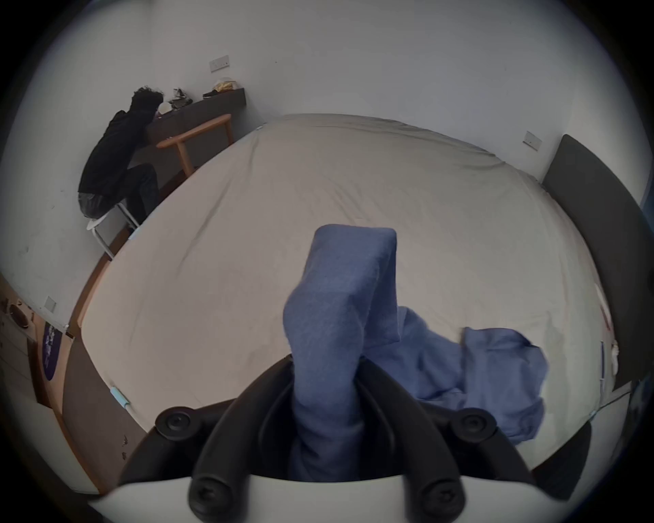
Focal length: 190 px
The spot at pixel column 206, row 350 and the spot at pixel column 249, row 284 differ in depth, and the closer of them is the spot at pixel column 206, row 350.
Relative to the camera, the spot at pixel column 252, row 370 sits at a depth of 22.0 centimetres.
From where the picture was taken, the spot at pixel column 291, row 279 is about 30.5 centimetres away.
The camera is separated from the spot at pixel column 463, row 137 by 86.0 centimetres.
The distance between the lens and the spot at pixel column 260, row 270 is 31.3 centimetres.
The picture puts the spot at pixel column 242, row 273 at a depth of 30.9 centimetres.
